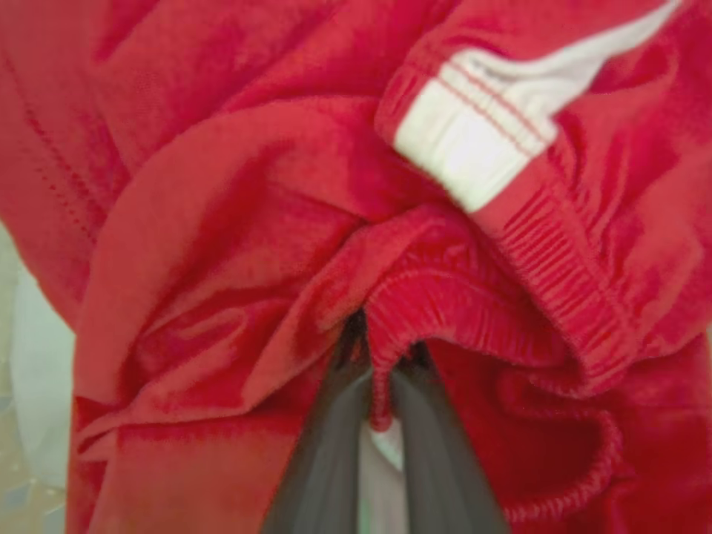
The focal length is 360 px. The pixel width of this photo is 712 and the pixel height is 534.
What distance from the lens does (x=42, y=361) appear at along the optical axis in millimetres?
111

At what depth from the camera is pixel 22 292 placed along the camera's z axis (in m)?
0.109

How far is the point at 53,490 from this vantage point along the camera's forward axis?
108mm

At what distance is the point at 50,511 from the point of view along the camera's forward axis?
10.3 centimetres
